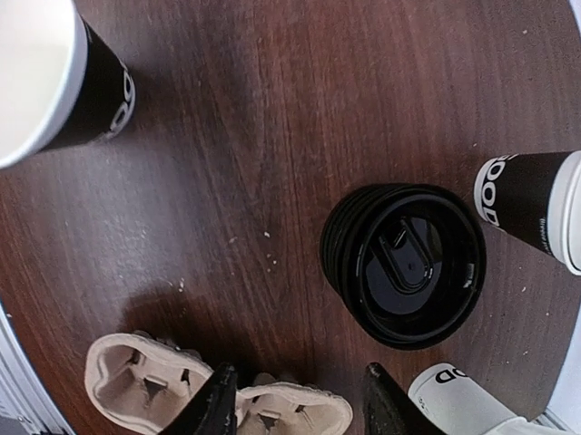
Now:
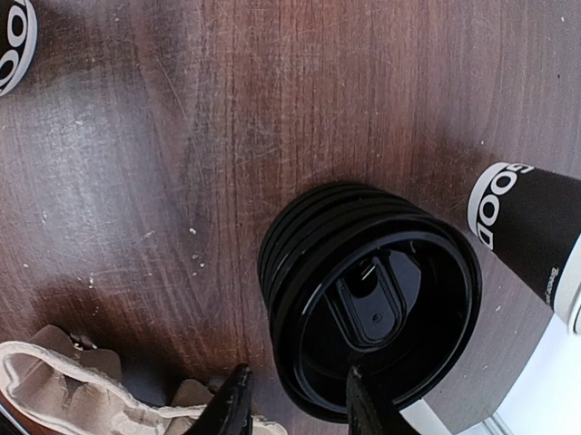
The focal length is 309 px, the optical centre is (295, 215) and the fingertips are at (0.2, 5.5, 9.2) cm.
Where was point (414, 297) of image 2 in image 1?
[439, 254]
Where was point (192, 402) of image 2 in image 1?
[269, 383]
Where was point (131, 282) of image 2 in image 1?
[216, 282]
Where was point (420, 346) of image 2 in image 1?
[450, 291]
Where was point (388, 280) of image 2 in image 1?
[413, 236]
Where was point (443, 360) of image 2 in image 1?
[469, 296]
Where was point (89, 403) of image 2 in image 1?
[168, 404]
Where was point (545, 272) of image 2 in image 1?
[536, 224]
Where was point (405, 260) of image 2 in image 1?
[424, 224]
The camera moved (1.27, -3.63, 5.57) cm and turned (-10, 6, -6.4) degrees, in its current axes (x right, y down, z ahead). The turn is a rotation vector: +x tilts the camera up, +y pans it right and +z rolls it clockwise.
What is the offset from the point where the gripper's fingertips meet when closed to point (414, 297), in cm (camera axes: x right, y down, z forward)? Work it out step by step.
In image 1: (439, 254)
Lens distortion: large, but it has little effect on this depth
Corrected for the turn = (439, 254) rotated by (10, -6, 6.4) degrees = (398, 213)
Disparity in y = 213 − 297 = -84 px
Pixels from centre = 213 − 215 = -2 px
Depth = (focal length × move down − pixels from centre × move ahead) / disparity = (309 × (-3.63) − (-2) × 5.57) / (-84) = (-1121.67 − (-11.14)) / (-84) = -1110.53 / (-84) = 13.2 cm
Right of the camera ≈ 5.5 cm
Down from the camera ≈ 3.8 cm
Offset = (right, down, depth) − fingertips = (5.5, 3.8, 13.2) − (0.2, 5.5, 9.2) = (5.3, -1.7, 4.0) cm
Between the fingers? no
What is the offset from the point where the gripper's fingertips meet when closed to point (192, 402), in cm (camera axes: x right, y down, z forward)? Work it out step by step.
In image 1: (269, 383)
Lens distortion: too large to triangulate
Depth by eye ≈ 17.3 cm
Right of the camera ≈ -6.9 cm
Down from the camera ≈ 12.6 cm
Offset = (right, down, depth) − fingertips = (-6.9, 12.6, 17.3) − (0.2, 5.5, 9.2) = (-7.1, 7.1, 8.1) cm
Between the fingers? no
